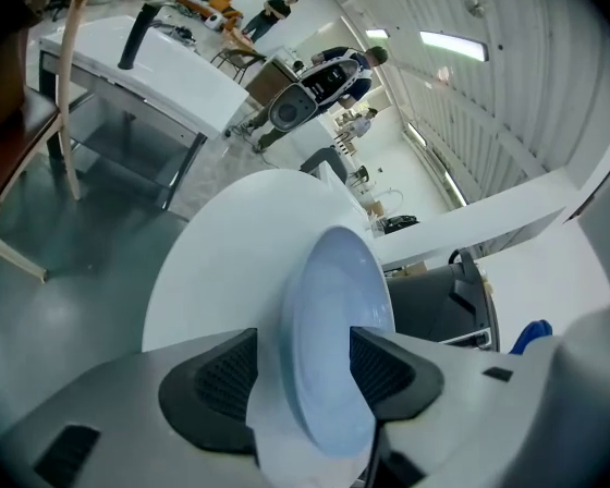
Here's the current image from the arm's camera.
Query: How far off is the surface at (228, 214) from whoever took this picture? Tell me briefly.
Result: 0.113 m from the camera.
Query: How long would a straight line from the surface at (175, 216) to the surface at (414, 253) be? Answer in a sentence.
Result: My estimate is 1.418 m.
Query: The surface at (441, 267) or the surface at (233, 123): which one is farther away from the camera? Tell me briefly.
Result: Probably the surface at (233, 123).
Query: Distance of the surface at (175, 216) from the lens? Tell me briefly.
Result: Close to 0.595 m.
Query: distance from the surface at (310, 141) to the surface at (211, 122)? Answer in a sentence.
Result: I'd say 2.741 m.
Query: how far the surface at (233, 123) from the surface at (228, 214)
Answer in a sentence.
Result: They're about 2.095 m apart.
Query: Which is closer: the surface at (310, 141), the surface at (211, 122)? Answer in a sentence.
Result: The surface at (211, 122) is nearer the lens.
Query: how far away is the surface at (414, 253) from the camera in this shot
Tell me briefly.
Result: Around 1.049 m.
